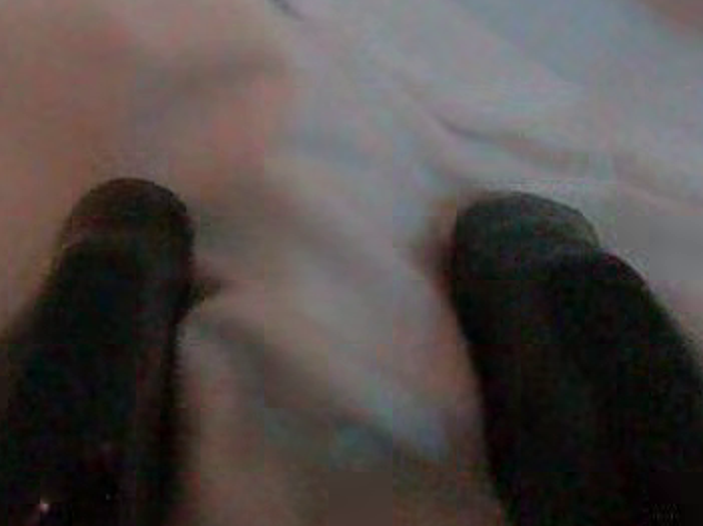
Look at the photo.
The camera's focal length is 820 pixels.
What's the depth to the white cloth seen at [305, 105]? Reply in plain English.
About 91 millimeters.

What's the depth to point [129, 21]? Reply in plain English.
About 88 millimeters.

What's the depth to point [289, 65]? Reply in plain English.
About 92 millimeters.

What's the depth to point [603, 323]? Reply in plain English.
About 70 millimeters.

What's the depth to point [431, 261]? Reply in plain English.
About 90 millimeters.

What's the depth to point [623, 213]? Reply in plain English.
About 102 millimeters.

